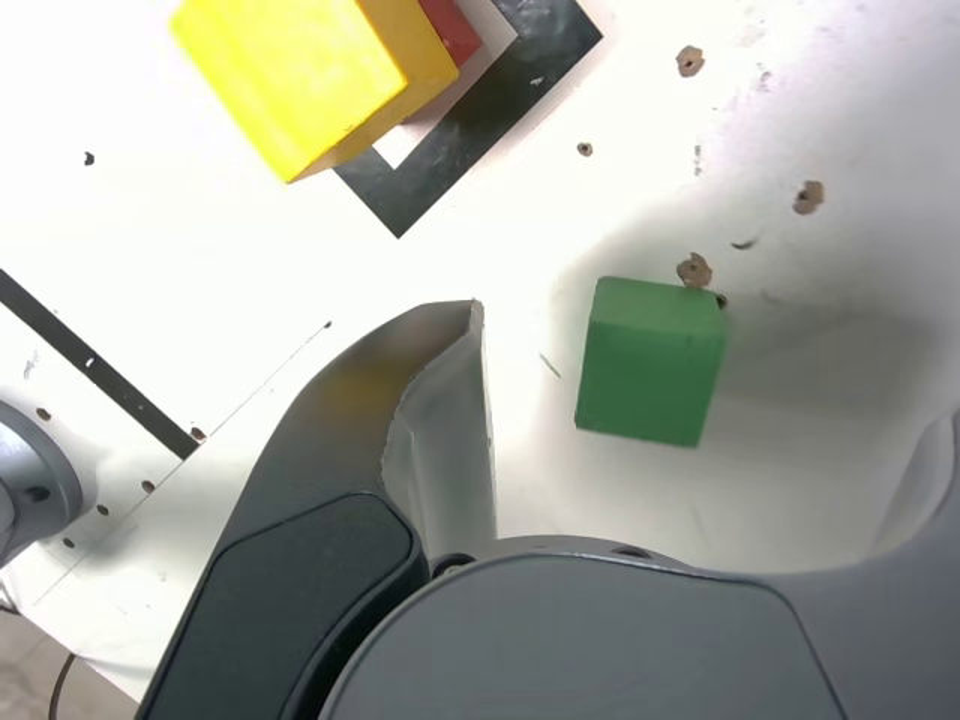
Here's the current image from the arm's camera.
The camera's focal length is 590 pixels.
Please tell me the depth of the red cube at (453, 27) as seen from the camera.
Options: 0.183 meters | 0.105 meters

0.183 meters

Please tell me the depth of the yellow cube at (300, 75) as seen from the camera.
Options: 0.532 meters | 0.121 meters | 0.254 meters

0.121 meters

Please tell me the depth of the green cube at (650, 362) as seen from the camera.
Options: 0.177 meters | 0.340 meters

0.177 meters

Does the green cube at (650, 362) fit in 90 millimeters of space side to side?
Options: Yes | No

Yes

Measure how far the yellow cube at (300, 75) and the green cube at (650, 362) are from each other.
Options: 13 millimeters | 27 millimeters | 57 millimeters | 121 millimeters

121 millimeters

